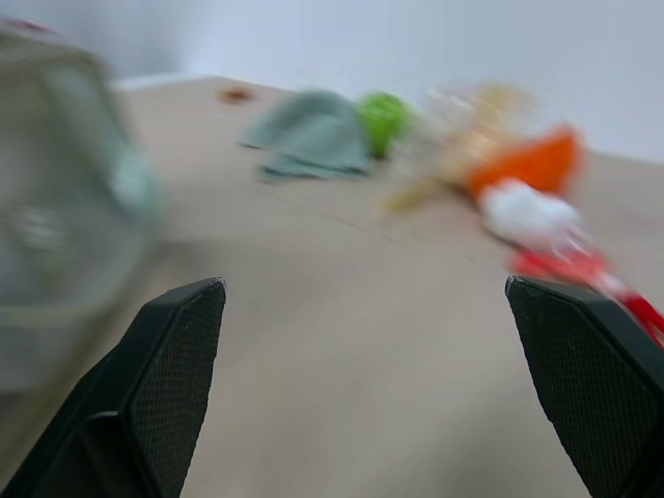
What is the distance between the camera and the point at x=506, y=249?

The range from the camera to the point at x=506, y=249 is 328 millimetres.

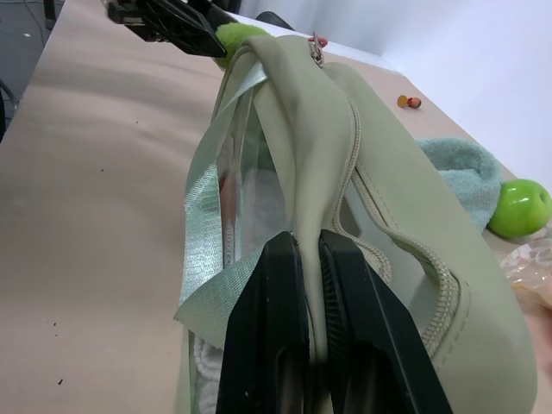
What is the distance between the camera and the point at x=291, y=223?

The range from the camera to the point at x=291, y=223 is 103 millimetres.

